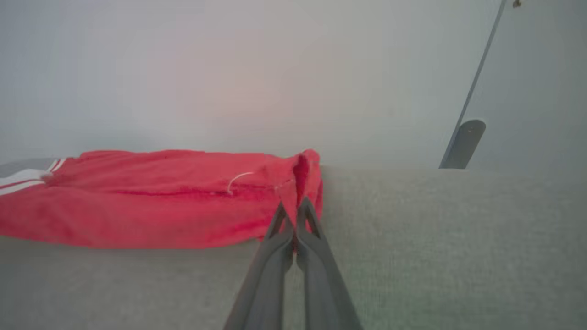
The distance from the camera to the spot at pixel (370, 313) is 13.7 cm.
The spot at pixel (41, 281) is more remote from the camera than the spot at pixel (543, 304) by 9.4 cm.
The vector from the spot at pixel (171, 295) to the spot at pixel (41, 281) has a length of 16.4 cm.
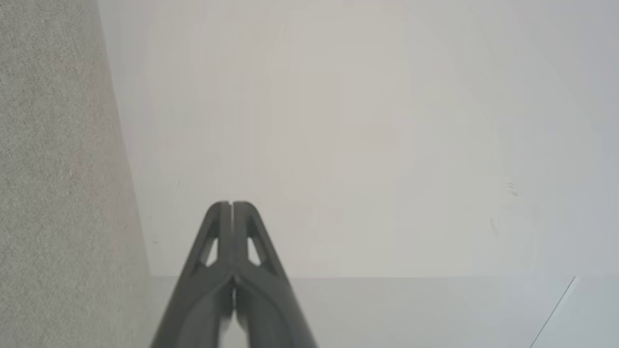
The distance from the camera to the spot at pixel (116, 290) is 35.5 cm.
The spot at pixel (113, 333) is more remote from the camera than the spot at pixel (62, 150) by 8.9 cm.
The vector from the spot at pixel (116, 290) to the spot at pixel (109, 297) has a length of 2.0 cm.
